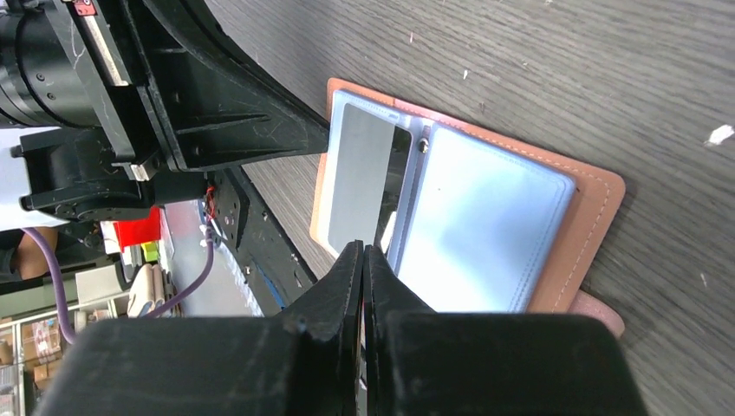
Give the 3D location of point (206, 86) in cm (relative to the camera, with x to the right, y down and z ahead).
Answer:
(-8.2, -6.2, 18.7)

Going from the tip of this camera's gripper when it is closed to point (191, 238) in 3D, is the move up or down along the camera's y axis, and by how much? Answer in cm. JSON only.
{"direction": "down", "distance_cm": 2.8}

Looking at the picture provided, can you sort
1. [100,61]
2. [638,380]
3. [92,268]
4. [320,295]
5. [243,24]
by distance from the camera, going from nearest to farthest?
[320,295] → [638,380] → [100,61] → [243,24] → [92,268]

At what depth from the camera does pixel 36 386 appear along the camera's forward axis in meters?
3.207

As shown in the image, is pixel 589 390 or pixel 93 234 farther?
pixel 93 234

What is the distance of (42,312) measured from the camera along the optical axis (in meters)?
3.378

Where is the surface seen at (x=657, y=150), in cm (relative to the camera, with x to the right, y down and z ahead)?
(7.8, -1.6, 10.1)

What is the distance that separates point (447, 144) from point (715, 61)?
79 millimetres

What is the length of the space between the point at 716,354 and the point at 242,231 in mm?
348

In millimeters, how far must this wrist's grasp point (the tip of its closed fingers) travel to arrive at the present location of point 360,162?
60

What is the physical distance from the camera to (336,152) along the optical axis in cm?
20.8

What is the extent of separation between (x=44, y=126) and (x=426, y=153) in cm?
20.1

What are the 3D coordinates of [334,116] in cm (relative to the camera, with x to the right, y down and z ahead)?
(-1.9, -5.1, 20.5)

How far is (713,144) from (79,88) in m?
0.241

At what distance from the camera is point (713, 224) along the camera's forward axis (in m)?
0.094

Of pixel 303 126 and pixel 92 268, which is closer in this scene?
pixel 303 126

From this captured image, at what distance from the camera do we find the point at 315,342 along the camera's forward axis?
0.042 m

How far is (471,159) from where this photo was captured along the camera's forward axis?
140mm

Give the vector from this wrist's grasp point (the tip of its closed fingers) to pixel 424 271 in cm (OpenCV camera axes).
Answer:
(2.8, 1.1, 2.0)

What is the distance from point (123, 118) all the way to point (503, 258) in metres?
0.179

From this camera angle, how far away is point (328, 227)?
0.230 metres

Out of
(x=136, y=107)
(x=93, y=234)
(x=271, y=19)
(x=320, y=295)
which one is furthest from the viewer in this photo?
(x=93, y=234)

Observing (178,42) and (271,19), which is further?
(271,19)

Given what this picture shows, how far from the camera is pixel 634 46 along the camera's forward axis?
10.1cm

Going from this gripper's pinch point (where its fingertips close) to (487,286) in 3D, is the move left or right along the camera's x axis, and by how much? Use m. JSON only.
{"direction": "right", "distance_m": 0.048}

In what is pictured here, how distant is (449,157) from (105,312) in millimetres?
4564

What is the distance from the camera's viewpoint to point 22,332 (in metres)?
3.255
